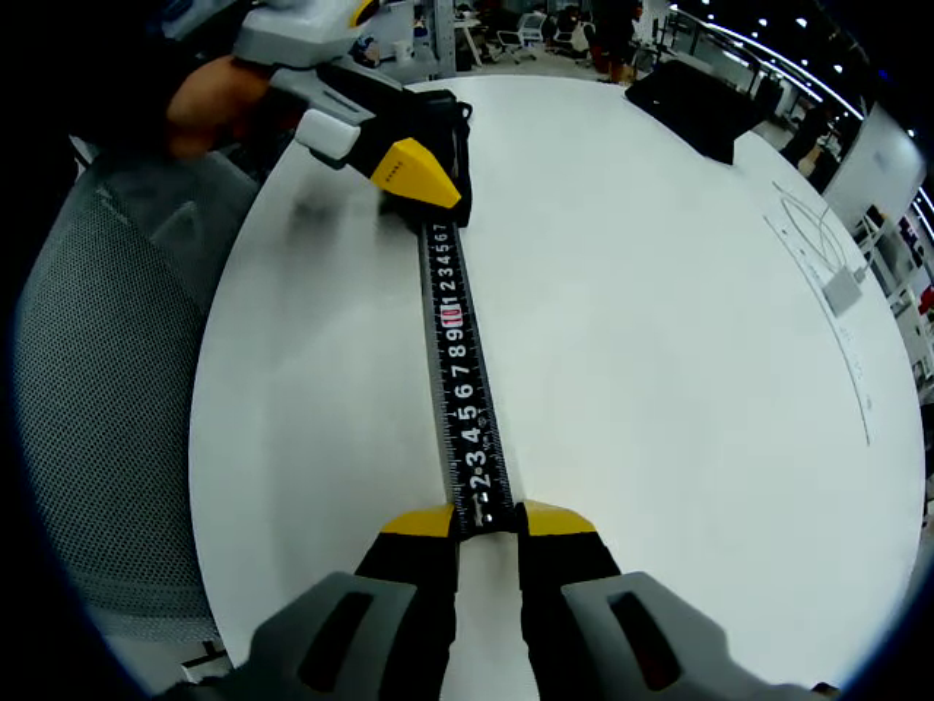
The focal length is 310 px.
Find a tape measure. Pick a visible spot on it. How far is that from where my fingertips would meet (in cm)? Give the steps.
Where the fingertips would meet: pixel (487, 500), depth ≈ 12.5 cm
Tape measure: pixel (464, 416), depth ≈ 12.7 cm
Forward = object depth - fingertip depth = 12.7 - 12.5 = 0.2 cm
Right of the fingertips ≈ -1.0 cm
Down from the fingertips ≈ -3.8 cm
Total distance = √(forward² + right² + down²) = √(0.2² + (-1.0)² + (-3.8)²) = 3.9 cm
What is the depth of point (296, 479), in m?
0.130
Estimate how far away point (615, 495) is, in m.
0.124
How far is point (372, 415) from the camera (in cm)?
14.4
